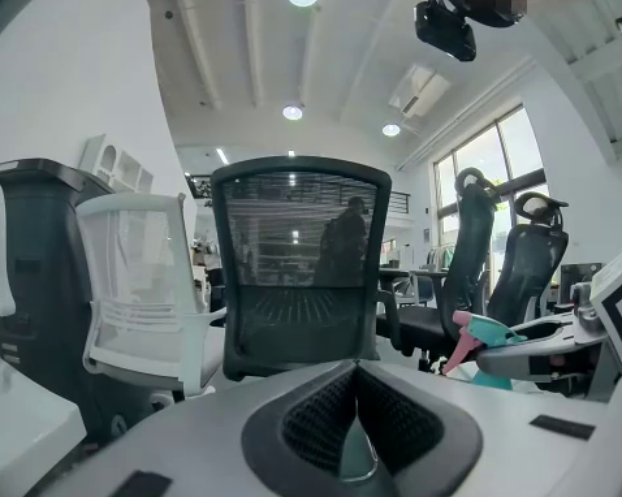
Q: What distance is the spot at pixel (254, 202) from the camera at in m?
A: approximately 0.5 m
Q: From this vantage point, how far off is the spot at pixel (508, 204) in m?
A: approximately 2.8 m
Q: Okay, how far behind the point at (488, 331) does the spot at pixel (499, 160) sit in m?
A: approximately 2.8 m
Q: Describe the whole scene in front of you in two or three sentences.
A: Several office chairs stand in a bright, high-ceilinged room, with a black mesh-backed one in the centre, a white one to its left and black ones with headrests to the right. A dark figure shows through the central chair's mesh, and a large window lets in daylight on the right. A pink and teal object sits near the chairs on the right, and a large dark bin is on the left.
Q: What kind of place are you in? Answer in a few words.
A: A bright, high-ceilinged office or workshop
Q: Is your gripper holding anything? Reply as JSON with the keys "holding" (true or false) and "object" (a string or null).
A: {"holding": false, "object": null}
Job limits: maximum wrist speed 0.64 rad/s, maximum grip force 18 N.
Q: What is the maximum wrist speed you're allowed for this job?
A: My maximum wrist speed for this job is 0.64 rad/s.
